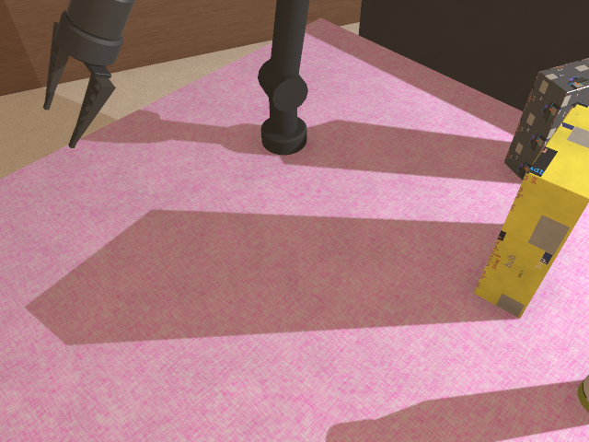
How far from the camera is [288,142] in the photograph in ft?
2.945

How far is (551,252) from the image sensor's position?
0.596m

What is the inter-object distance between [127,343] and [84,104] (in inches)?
12.62

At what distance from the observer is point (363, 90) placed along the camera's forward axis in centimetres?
105.3

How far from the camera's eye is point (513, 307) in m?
0.690

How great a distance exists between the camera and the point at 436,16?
1.218 m

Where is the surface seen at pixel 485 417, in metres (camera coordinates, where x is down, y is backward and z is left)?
(0.230, -0.608, -0.224)

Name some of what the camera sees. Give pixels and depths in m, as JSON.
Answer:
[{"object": "box", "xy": [540, 216], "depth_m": 0.576}]

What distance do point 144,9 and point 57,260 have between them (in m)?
2.097

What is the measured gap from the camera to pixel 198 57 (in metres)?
2.781

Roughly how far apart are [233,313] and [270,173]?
28.1 centimetres

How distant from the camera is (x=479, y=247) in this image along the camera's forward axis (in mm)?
778

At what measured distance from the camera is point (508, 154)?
2.904 ft

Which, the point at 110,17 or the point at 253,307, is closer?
the point at 110,17

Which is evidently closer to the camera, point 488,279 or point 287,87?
point 488,279

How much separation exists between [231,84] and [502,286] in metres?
0.673

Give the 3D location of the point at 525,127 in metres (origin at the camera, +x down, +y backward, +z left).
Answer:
(-0.149, -0.830, -0.369)

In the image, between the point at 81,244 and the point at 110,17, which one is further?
the point at 81,244
